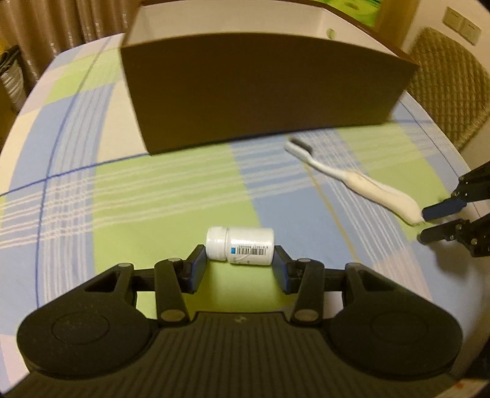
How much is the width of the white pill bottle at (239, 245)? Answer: Just about 2.4 cm.
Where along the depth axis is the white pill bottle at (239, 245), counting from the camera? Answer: The depth is 14.2 cm.
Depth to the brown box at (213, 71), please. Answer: I'd say 15.3 cm.
